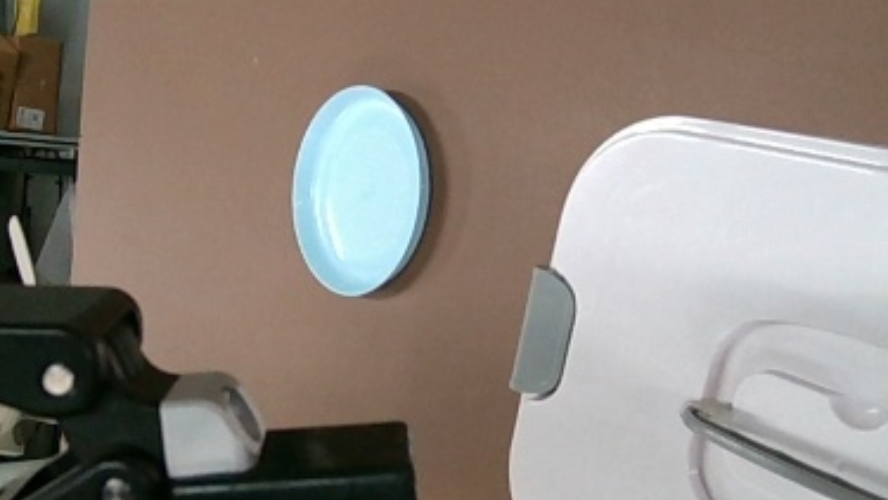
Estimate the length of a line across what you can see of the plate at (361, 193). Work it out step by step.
Real size ≈ 18.3 cm
Opposite edges: (361, 86), (361, 295)
Apparent size = 295 - 86 = 209 px
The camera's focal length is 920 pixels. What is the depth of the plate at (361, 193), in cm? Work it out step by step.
Distance = focal length * real size / apparent size = 920 * 18.3 / 209 = 80.6 cm
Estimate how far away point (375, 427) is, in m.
0.159
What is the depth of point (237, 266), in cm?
99.5
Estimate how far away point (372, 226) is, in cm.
79.9
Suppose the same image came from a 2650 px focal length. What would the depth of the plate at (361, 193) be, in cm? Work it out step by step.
Distance = focal length * real size / apparent size = 2650 * 18.3 / 209 = 232.0 cm
